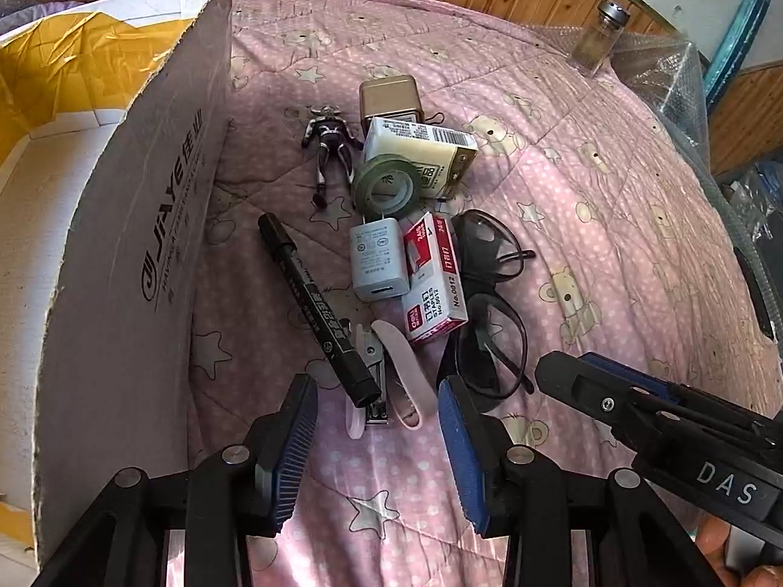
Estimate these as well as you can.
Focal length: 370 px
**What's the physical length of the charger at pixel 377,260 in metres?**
About 0.047 meters

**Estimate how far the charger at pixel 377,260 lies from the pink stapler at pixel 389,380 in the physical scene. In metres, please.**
About 0.068 meters

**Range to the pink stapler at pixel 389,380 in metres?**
About 0.198 meters

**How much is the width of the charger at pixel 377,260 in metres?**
About 0.032 meters

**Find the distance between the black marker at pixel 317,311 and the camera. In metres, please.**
About 0.183 meters

